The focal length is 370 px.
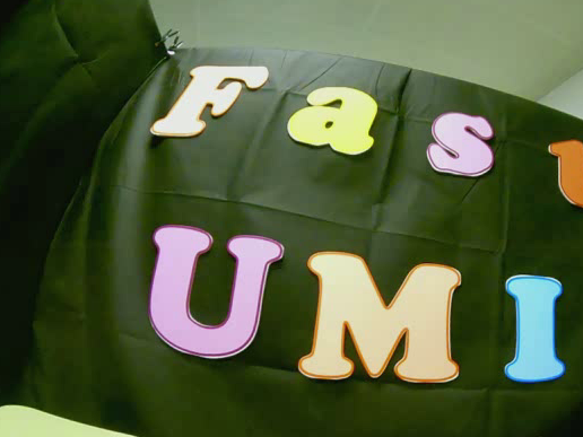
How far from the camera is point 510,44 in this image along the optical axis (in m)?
1.556

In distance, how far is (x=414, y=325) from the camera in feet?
2.151

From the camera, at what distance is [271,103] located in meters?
0.924

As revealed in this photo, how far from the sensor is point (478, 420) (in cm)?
54.7

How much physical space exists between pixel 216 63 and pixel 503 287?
3.548 ft

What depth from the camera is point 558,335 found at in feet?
1.913

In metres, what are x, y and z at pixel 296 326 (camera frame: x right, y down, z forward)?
(0.001, 0.239, 0.685)

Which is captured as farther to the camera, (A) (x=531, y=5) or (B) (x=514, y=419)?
(A) (x=531, y=5)

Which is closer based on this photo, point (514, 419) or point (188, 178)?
point (514, 419)

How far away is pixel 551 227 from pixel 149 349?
1007 millimetres

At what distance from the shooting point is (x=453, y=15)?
5.050ft

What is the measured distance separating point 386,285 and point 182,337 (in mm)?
456

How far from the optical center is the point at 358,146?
0.850m

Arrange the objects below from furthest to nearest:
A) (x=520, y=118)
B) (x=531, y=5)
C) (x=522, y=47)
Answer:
(x=522, y=47) → (x=531, y=5) → (x=520, y=118)

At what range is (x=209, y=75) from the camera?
993 mm

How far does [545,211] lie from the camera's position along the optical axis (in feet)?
2.379

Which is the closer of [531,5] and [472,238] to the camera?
[472,238]

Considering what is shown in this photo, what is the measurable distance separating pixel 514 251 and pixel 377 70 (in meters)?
0.699

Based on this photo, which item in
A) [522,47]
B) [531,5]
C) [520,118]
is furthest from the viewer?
[522,47]

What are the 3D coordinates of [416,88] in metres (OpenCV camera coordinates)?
(0.315, -0.430, 0.920)

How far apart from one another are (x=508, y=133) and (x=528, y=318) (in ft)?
1.925

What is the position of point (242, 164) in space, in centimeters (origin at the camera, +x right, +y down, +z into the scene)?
(-12.4, -14.5, 84.8)

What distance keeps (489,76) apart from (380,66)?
53.58 inches
